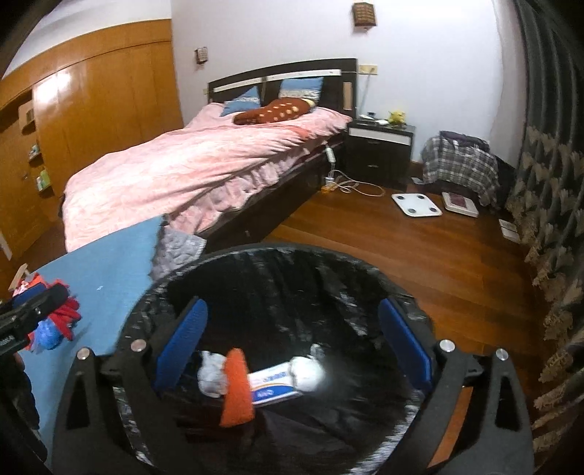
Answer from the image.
The point at (345, 181) appears at a camera distance of 1.66 m.
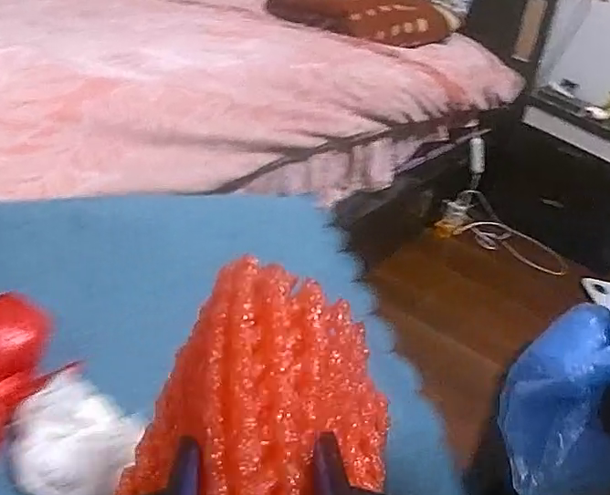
The point at (221, 48) appears at a camera distance of 0.96 m.
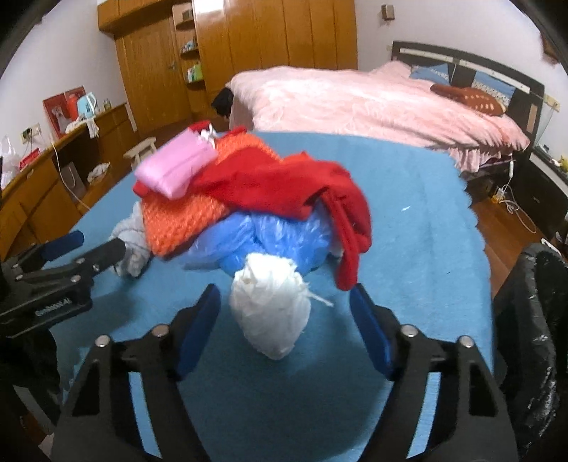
The point at (372, 60) appears at a camera distance of 2.18 m.
